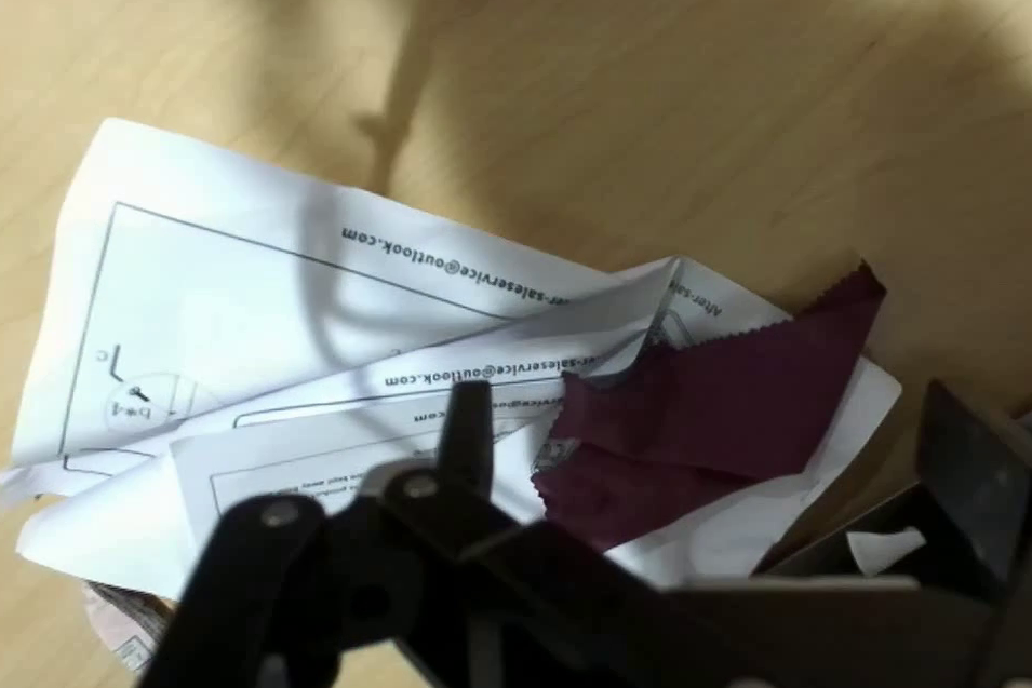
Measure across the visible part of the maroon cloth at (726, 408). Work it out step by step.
True size ~ 13.1 cm
Edge pixels: (532, 480), (855, 362)
Size in pixels = sqrt((855 - 532)**2 + (480 - 362)**2) = 344 px
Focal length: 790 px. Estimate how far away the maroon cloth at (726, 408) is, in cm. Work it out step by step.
Distance = focal length * true size / size in pixels = 790 * 13.1 / 344 = 30.1 cm
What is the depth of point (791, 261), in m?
0.294
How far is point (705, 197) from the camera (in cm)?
28.4
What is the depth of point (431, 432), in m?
0.276
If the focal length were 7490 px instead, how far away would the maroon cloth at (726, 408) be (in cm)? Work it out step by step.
Distance = focal length * true size / size in pixels = 7490 * 13.1 / 344 = 285.2 cm
